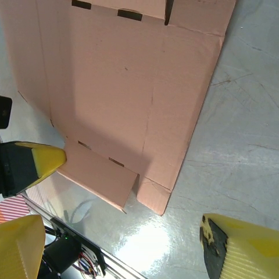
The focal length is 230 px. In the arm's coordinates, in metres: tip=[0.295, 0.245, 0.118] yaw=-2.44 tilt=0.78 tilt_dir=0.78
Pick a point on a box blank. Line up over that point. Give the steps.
Box blank: pixel (125, 99)
Going straight down, the gripper lands at: (229, 134)
Offset right in the image ~ -0.093 m
Offset up in the image ~ 0.004 m
Image right, in the arm's axes = (cos(yaw), sin(yaw)) = (cos(-2.44), sin(-2.44)) = (-0.764, -0.645)
Image up, in the arm's axes = (-sin(yaw), cos(yaw)) = (0.645, -0.764)
Move = offset right * image right + offset up * image up = -0.093 * (-0.764, -0.645) + 0.004 * (0.645, -0.764) = (0.074, 0.057) m
Target = tip + move = (0.295, 0.245) + (0.074, 0.057) = (0.369, 0.302) m
Distance to move = sqrt(0.074**2 + 0.057**2) = 0.093 m
Lined up before the move (within 0.02 m)? 0.093 >= 0.02, so no
